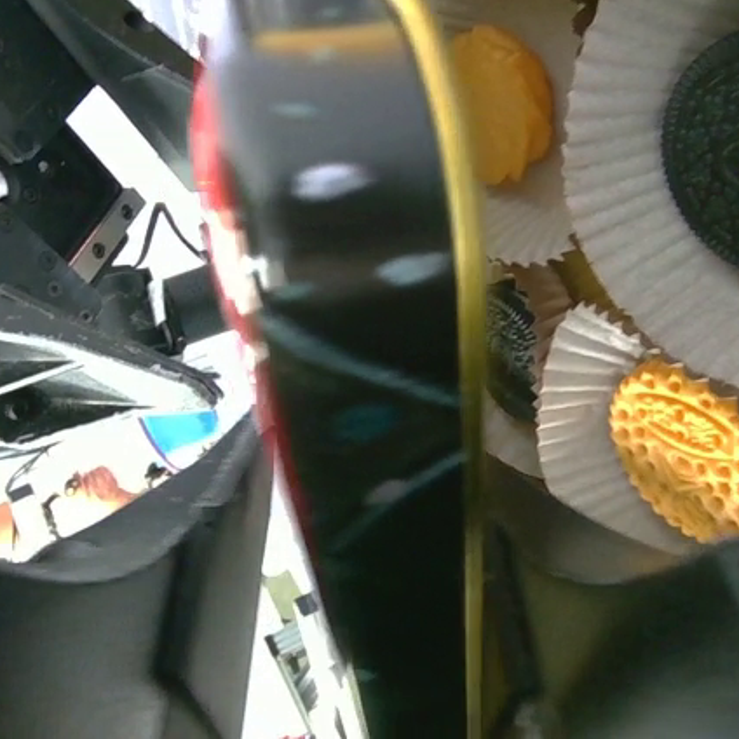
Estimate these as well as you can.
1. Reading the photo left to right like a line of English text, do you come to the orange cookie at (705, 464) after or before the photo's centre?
after
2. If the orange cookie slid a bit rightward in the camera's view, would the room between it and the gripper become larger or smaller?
larger
